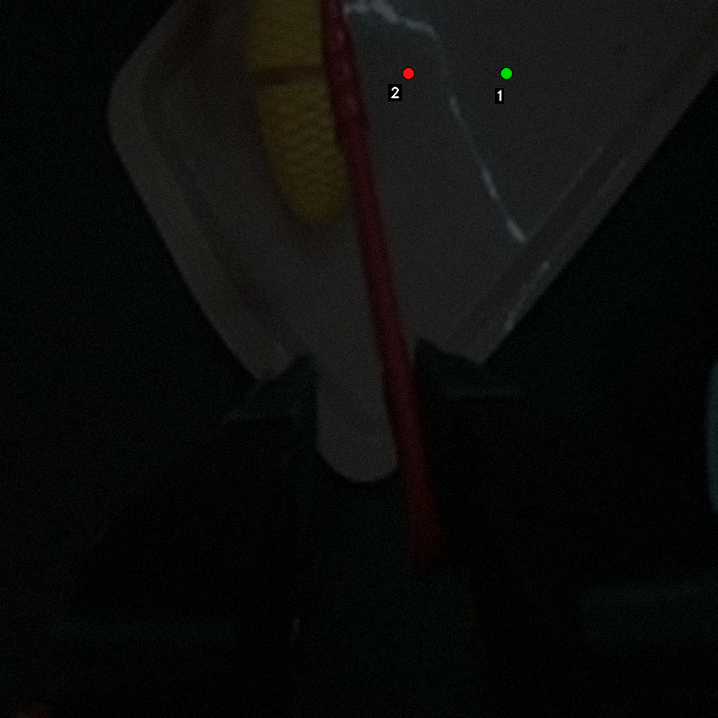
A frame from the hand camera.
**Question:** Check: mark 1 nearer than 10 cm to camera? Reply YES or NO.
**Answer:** NO

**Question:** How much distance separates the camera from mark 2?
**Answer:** 28.0 cm

